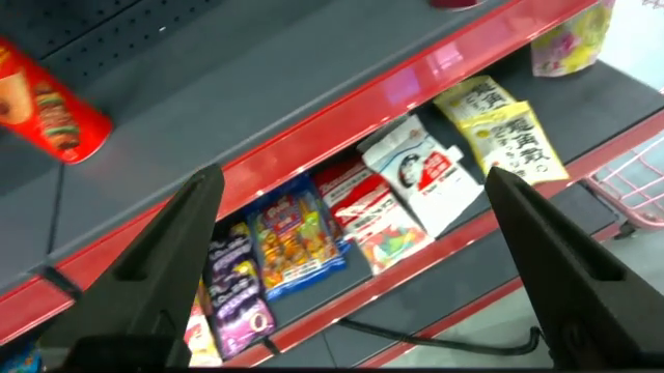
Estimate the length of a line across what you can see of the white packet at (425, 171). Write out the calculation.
Real size ≈ 20.8 cm
Edge pixels: (391, 133), (461, 211)
Size in pixels = √((461 − 391)² + (211 − 133)²) = 105 px
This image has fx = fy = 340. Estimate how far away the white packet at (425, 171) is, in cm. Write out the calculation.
Distance from the camera = focal length × real size / size in pixels = 340 × 20.8 / 105 = 67.4 cm
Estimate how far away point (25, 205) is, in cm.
37.4
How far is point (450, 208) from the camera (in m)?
0.64
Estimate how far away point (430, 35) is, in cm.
29.0
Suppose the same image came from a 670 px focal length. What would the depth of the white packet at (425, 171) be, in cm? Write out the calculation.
Distance from the camera = focal length × real size / size in pixels = 670 × 20.8 / 105 = 132.7 cm
